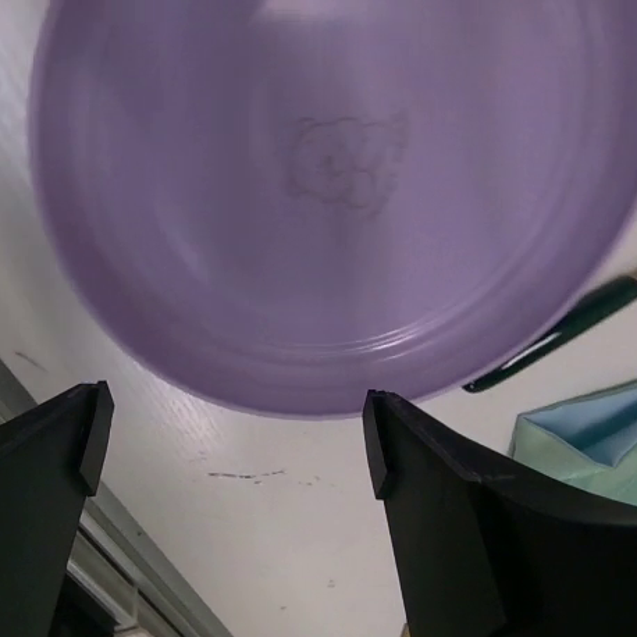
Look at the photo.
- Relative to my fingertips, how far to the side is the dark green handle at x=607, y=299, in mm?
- 154 mm right
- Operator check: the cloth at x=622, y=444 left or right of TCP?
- right
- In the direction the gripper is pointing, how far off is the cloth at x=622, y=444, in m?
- roughly 0.045 m
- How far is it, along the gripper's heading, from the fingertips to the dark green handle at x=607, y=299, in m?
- roughly 0.078 m
